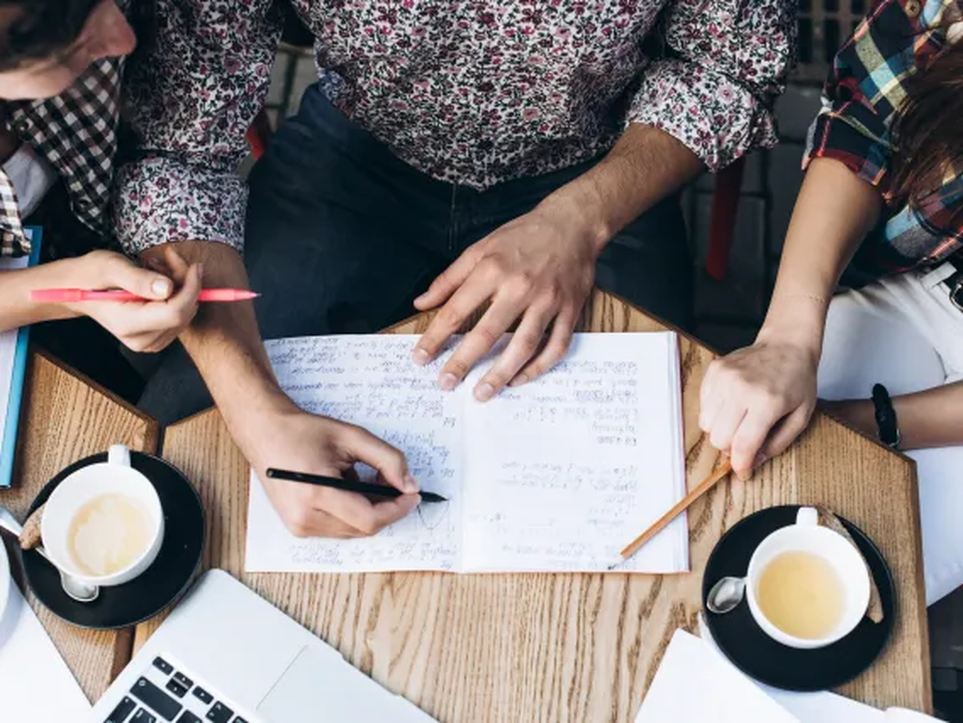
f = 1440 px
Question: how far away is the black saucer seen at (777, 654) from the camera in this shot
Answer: About 102.8 cm

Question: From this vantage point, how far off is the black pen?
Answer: About 106.3 cm

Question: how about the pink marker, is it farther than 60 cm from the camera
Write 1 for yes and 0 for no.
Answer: 1

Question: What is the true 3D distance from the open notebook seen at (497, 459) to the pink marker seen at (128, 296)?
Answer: About 31.0 cm

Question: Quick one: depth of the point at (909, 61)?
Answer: About 116.0 cm

